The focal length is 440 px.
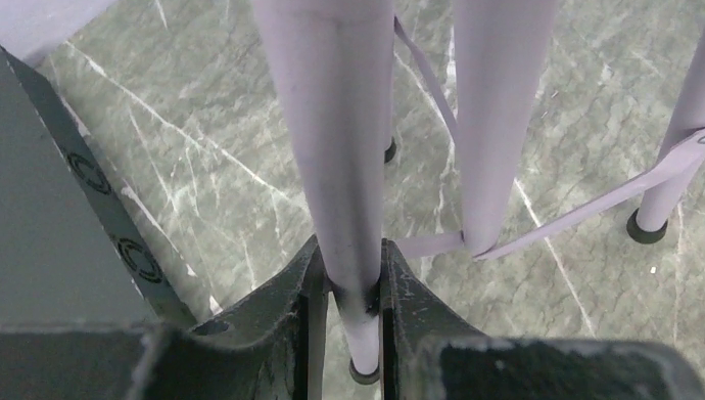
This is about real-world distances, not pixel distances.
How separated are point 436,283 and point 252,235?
128mm

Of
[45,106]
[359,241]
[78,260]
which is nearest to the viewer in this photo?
[359,241]

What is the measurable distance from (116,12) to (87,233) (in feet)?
0.729

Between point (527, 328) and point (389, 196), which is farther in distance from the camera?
point (389, 196)

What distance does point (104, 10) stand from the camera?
40.0cm

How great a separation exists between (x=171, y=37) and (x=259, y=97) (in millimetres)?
105

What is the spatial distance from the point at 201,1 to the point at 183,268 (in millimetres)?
229

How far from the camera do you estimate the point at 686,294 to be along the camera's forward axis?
0.246 metres

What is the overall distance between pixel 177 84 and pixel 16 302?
186mm

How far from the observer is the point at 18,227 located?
0.292m

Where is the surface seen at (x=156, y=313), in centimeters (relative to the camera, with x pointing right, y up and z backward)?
(-11.2, -6.5, -25.9)

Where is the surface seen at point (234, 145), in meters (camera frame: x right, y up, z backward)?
(-0.087, 0.040, -0.331)

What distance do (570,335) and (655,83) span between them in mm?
180

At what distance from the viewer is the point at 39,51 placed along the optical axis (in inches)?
15.38

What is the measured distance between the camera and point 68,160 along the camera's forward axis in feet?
0.998

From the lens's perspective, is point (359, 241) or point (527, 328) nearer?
point (359, 241)

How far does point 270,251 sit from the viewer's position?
11.87 inches

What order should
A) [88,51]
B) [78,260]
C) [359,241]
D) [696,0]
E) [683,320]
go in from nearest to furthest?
[359,241] → [683,320] → [78,260] → [696,0] → [88,51]

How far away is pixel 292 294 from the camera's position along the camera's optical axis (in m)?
0.095

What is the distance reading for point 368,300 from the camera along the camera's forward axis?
0.091 metres

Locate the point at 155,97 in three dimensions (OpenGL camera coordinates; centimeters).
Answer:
(-15.7, 8.2, -35.8)

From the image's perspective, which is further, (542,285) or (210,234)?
(210,234)

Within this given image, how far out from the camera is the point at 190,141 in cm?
34.0
